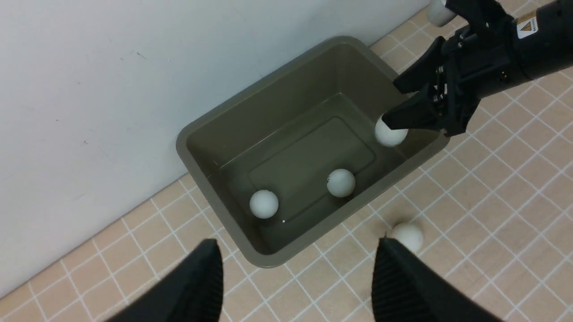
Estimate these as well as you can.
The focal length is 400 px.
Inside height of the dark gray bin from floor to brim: 9 centimeters
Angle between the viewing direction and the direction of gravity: 28 deg
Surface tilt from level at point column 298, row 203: 0 deg
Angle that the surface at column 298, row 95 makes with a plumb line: 11 deg
